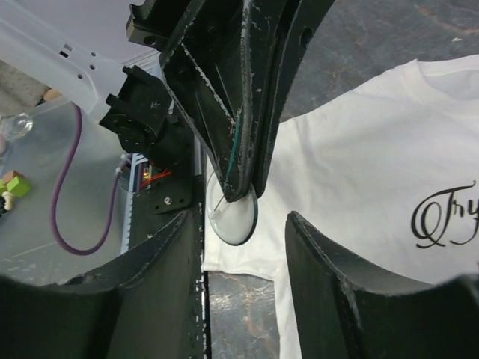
The axial distance from the jaws to the clothing near (417, 167) is 159mm.
